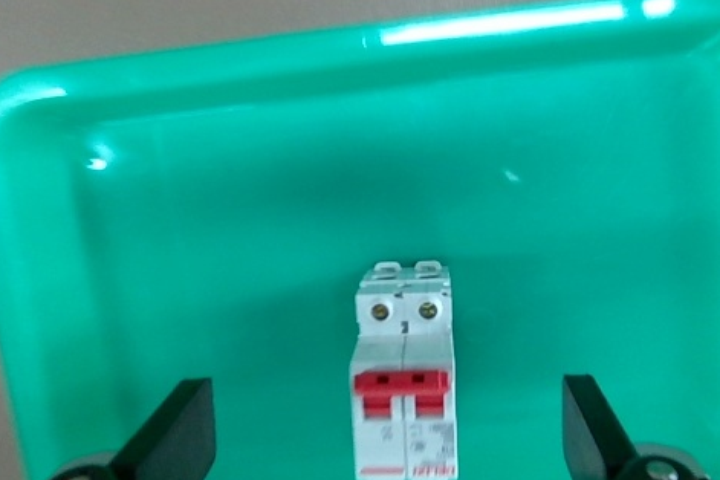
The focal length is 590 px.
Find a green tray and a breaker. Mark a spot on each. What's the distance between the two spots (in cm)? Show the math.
Green tray: pixel (604, 158), depth: about 25.2 cm
Breaker: pixel (401, 372), depth: about 19.8 cm
Offset in the image plane: about 11.1 cm
Depth offset = 25.2 - 19.8 = 5.4 cm
Distance = sqrt(offset in the image plane^2 + depth offset^2) = sqrt(11.1^2 + 5.4^2) = 12.3 cm
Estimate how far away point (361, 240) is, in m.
0.26
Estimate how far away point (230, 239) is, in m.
0.26
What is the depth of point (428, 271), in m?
0.25
